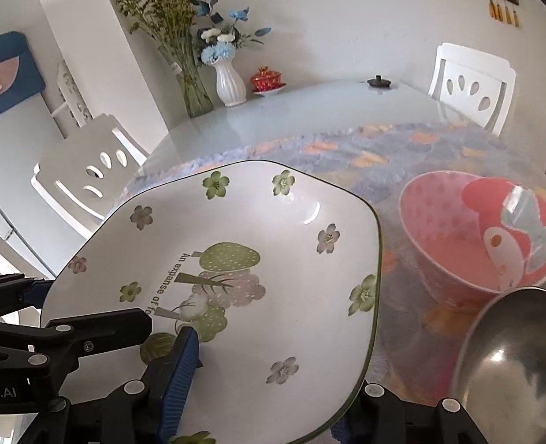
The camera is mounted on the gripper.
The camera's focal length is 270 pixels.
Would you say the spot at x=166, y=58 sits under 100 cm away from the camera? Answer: Yes
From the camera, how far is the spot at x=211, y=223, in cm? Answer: 17.7
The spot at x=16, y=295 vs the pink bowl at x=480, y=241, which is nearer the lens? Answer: spot at x=16, y=295
